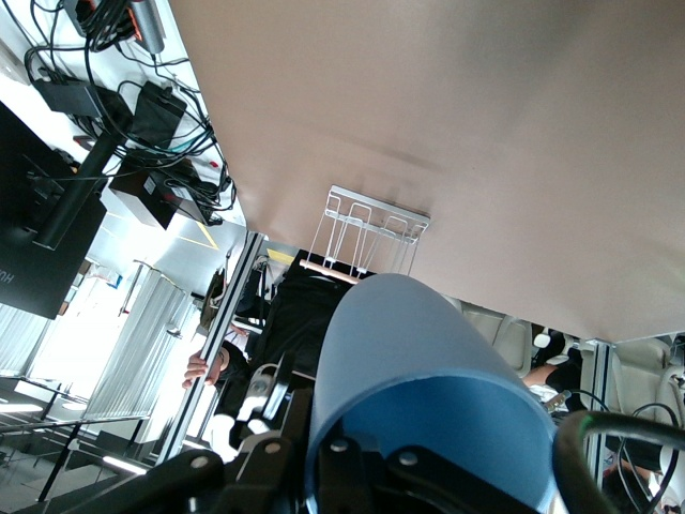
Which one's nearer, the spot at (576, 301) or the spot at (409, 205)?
spot at (409, 205)
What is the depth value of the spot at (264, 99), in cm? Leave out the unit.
69.2
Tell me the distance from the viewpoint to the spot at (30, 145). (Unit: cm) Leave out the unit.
79.7
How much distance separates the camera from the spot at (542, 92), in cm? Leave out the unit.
51.2
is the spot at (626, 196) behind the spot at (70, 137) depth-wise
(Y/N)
N.
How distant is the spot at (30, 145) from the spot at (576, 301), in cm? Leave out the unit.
126.7
